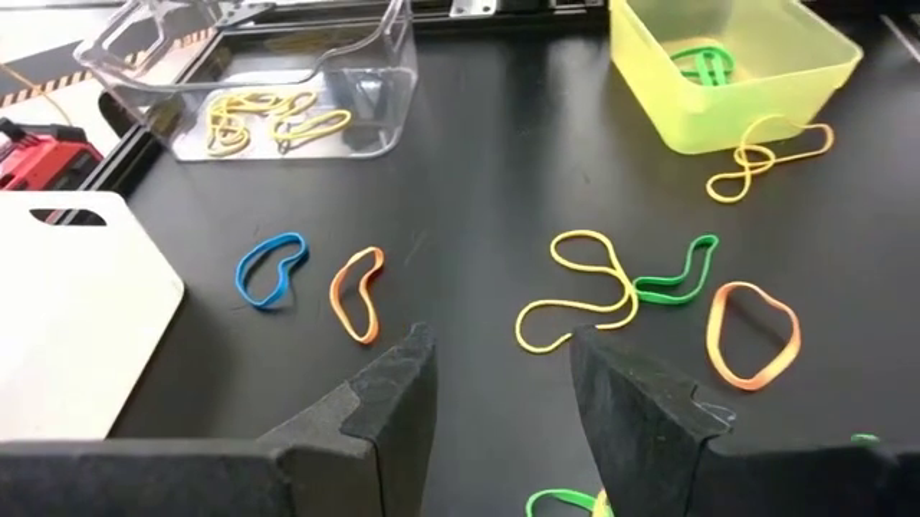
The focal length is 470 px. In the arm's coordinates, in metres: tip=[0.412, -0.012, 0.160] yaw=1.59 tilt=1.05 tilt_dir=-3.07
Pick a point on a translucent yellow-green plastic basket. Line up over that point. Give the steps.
Translucent yellow-green plastic basket: at (797, 58)
Where the gripper would land: (516, 507)
Offset right in the picture ≈ 0.251 m
Offset up in the picture ≈ 0.312 m
Picture right, in the arm's axes = (cos(yaw), sin(yaw)) = (cos(1.59), sin(1.59)) = (-0.019, 1.000)
Picture up, in the arm's axes = (-sin(yaw), cos(yaw)) = (-1.000, -0.019)
Move = offset right × picture right + offset up × picture up = 0.251 × (-0.019, 1.000) + 0.312 × (-1.000, -0.019) = (-0.317, 0.245) m
Goal = tip + move = (0.412, -0.012) + (-0.317, 0.245) = (0.095, 0.233) m
Distance to move = √((-0.317)² + 0.245²) = 0.401 m
Lined up to begin with (within 0.02 m)? 0.401 ≥ 0.02, so no
